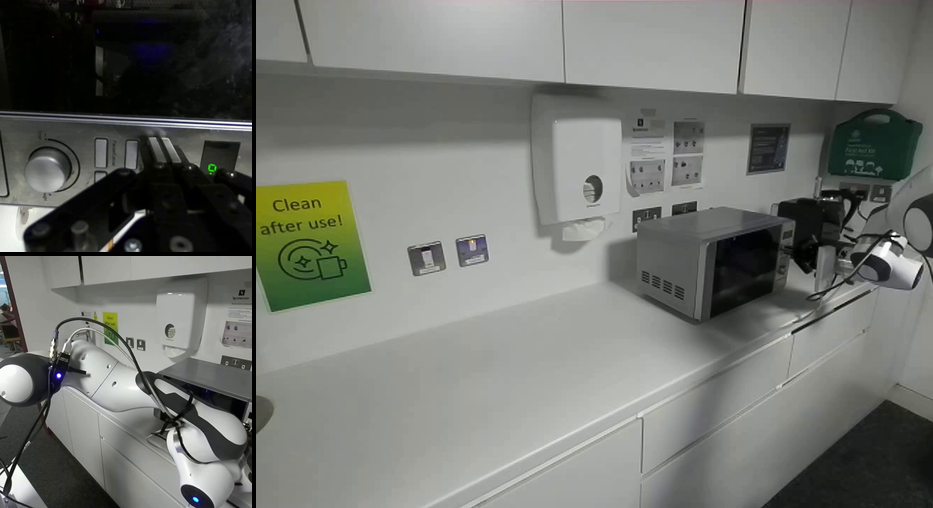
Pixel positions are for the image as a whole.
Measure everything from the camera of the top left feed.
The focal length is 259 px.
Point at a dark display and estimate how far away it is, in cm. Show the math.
Location: (220, 152)
Edges: (201, 157), (236, 159)
Apparent size = √((236 − 201)² + (159 − 157)²) = 35 px
True size ≈ 2.5 cm
Depth = focal length × true size ÷ apparent size = 259 × 2.5 ÷ 35 = 18.5 cm
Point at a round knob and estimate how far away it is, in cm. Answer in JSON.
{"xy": [47, 170], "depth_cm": 18.4}
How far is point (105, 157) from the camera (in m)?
0.189
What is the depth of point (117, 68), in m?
0.168
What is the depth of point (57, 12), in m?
0.159
